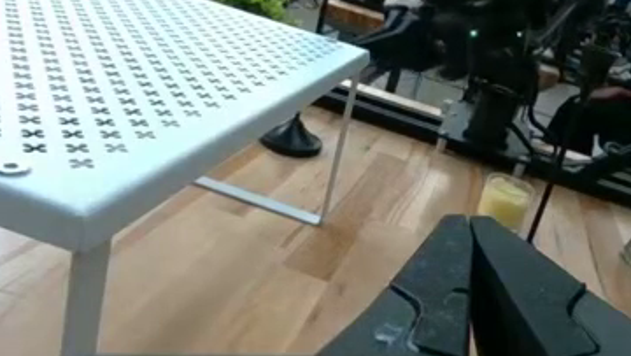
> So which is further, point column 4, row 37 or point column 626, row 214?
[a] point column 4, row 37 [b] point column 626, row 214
b
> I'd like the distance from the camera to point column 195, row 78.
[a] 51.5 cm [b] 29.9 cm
b
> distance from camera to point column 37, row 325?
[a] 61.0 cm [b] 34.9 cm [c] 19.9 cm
b
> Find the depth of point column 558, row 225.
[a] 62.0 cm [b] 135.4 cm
a
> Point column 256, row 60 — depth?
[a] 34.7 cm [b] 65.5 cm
a
